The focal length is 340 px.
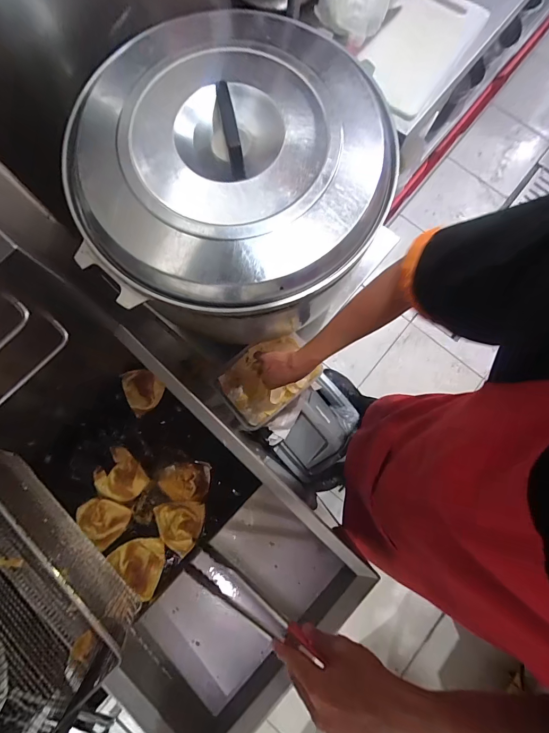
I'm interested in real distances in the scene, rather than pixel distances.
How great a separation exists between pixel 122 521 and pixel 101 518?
0.04 metres

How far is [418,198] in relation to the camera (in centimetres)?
157.0

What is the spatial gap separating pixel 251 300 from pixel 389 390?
1132 millimetres

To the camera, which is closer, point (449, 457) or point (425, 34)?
point (449, 457)

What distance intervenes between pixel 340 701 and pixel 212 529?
1.296 feet

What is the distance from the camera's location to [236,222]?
46.8 centimetres

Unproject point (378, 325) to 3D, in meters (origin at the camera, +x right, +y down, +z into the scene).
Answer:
(0.154, -0.060, 0.504)

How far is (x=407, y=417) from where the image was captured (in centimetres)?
53.1

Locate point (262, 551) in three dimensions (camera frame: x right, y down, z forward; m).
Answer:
(-0.022, 0.339, 0.602)

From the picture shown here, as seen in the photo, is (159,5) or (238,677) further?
(159,5)

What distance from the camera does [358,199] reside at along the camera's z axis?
0.48 m

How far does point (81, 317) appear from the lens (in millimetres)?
649

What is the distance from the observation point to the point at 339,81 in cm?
51.4

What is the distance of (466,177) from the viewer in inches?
63.01

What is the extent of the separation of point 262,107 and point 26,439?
0.71 metres

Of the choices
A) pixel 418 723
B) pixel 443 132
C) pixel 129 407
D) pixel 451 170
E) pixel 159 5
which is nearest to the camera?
pixel 418 723

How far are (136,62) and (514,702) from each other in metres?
0.90

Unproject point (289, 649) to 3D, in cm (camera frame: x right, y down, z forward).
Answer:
(1.6, 32.8, 37.8)

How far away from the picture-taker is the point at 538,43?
1408mm

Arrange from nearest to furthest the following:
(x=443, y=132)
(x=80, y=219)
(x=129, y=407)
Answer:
(x=80, y=219)
(x=129, y=407)
(x=443, y=132)

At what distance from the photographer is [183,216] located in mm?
469

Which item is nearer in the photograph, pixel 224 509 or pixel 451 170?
pixel 224 509

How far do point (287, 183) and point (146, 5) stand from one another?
30.61 inches
